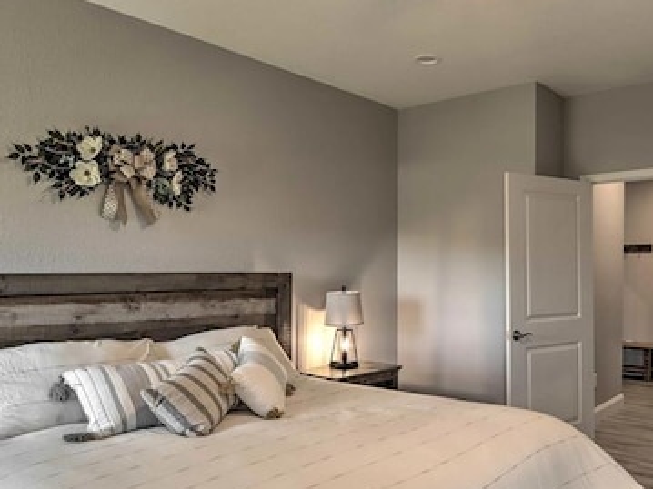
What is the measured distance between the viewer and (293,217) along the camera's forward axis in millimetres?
4162

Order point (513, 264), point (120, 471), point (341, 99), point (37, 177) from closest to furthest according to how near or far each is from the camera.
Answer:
point (120, 471) → point (37, 177) → point (513, 264) → point (341, 99)

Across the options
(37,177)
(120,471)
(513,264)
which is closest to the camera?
(120,471)

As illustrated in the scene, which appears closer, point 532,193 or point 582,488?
point 582,488

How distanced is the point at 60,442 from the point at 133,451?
332 mm

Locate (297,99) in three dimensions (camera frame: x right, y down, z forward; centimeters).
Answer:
(-18, -99, 423)

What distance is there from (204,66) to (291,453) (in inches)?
99.5

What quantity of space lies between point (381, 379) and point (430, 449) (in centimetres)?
209

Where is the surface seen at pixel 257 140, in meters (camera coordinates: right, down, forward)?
(-0.42, -0.66, 3.98)

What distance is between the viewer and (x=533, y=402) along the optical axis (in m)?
3.90

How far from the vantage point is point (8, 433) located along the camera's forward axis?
240 cm

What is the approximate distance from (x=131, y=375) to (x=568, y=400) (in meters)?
3.04

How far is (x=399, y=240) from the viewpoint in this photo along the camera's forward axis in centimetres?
494

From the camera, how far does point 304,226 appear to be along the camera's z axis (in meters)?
4.23

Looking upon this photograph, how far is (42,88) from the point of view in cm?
310

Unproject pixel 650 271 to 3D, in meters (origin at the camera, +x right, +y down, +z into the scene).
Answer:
(4.10, 0.34, 7.11)

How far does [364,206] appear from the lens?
4.69m

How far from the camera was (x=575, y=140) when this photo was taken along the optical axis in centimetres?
451

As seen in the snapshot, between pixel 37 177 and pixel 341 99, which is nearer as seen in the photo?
pixel 37 177

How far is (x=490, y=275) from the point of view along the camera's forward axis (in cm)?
437

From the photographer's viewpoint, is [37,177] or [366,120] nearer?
[37,177]

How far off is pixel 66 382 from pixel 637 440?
13.4 feet

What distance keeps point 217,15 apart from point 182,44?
387 millimetres
